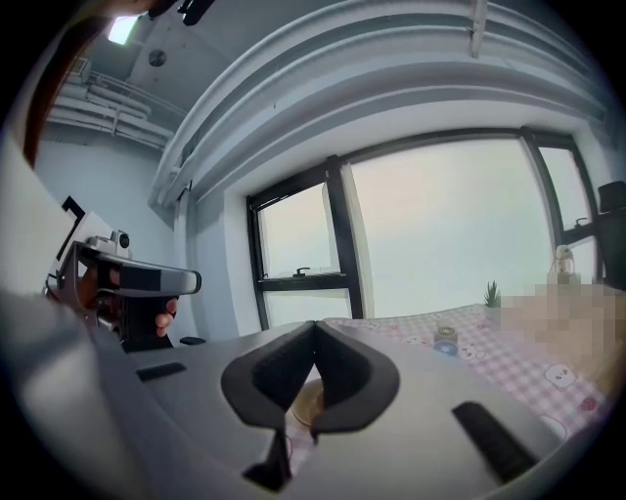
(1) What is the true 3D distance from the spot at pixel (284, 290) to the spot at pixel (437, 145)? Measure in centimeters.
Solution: Roughly 163.8 centimeters.
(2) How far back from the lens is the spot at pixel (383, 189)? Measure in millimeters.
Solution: Roughly 920 millimeters.
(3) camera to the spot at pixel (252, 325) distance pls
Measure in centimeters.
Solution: Roughly 116.8 centimeters.
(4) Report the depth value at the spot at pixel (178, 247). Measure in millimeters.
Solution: Roughly 1193 millimeters.
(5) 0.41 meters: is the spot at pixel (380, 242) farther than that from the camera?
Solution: Yes.
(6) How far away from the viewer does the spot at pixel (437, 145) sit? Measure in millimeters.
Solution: Roughly 729 millimeters.
